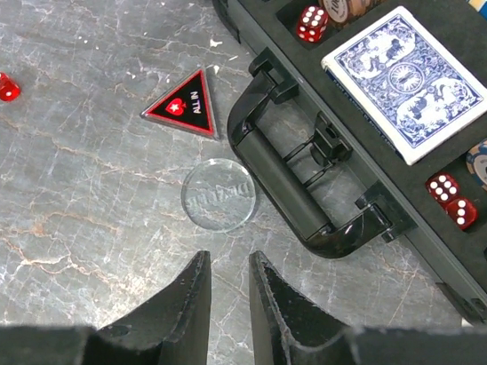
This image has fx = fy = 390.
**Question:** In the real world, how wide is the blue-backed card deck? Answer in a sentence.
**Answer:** The real width of the blue-backed card deck is roughly 8.9 cm.

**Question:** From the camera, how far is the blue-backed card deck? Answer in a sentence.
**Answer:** The camera is separated from the blue-backed card deck by 24.1 cm.

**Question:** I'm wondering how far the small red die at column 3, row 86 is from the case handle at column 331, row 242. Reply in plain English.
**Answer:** Straight-line distance, the case handle at column 331, row 242 to the small red die at column 3, row 86: 29.8 cm.

